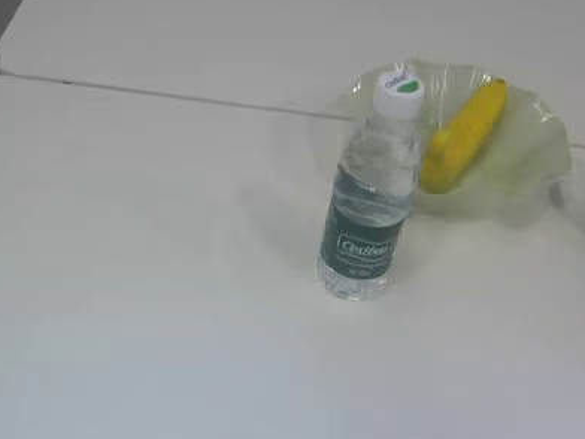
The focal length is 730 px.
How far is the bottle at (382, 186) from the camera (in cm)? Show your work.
True size ≈ 5.3 cm
Opposite edges: (337, 177), (411, 193)
Size in the image = sqrt((411 - 337)^2 + (193 - 177)^2) = 76 px
Depth = focal length * true size / size in the image = 730 * 5.3 / 76 = 50.9 cm
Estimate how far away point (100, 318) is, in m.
0.53
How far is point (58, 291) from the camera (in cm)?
54.6
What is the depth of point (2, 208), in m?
0.60
